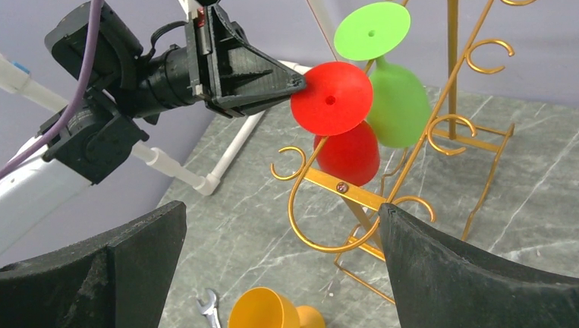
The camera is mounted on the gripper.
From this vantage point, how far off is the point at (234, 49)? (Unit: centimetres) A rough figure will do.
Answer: Approximately 32 centimetres
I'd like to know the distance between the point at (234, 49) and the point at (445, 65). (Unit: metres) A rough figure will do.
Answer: Approximately 0.45 metres
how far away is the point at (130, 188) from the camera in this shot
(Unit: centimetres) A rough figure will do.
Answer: Approximately 82 centimetres
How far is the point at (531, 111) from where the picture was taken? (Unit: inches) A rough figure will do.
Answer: Approximately 22 inches
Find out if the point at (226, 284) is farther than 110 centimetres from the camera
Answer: No
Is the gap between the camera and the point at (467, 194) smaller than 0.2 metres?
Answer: No
